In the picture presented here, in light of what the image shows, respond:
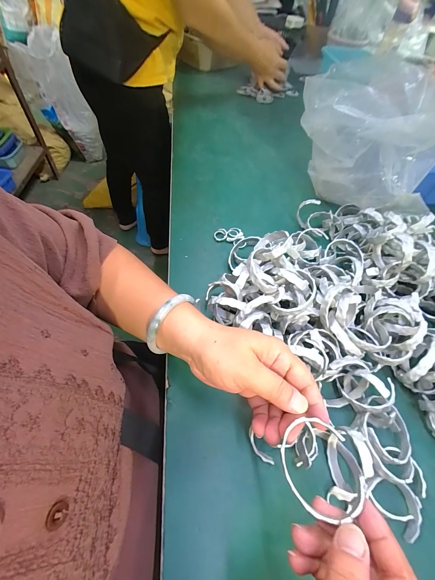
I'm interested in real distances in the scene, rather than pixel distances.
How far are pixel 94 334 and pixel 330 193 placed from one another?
1.537 ft

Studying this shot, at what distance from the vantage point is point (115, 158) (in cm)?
96.3

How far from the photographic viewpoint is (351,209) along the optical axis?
467 millimetres

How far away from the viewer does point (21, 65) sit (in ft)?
3.919

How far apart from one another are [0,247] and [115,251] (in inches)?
5.33

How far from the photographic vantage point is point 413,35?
1.119m

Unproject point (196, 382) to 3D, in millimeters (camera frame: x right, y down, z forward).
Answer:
(-25, 108, 290)

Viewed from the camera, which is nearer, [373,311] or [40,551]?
[40,551]

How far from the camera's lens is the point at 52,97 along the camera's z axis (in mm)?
1295

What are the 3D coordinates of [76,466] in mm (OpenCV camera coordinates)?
(-90, 113, 158)

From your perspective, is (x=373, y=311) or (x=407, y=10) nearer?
(x=373, y=311)

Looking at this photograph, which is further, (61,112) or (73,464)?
(61,112)

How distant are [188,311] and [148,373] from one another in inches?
6.82

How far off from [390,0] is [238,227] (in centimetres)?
155.4

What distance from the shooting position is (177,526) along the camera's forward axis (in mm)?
220

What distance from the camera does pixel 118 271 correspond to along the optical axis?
27.6 cm

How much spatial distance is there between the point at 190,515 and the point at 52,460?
5.89 inches

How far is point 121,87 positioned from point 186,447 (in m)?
0.830

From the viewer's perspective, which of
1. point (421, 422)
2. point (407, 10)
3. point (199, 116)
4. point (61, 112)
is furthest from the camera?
point (61, 112)

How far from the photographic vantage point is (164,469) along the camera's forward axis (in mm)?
242

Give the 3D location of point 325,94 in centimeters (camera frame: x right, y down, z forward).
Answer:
(15.9, -28.7, 36.6)

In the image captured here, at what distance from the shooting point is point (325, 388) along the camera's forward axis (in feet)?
0.965

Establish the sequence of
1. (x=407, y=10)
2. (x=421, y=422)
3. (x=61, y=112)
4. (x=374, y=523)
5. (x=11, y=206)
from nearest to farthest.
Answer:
(x=374, y=523), (x=11, y=206), (x=421, y=422), (x=407, y=10), (x=61, y=112)
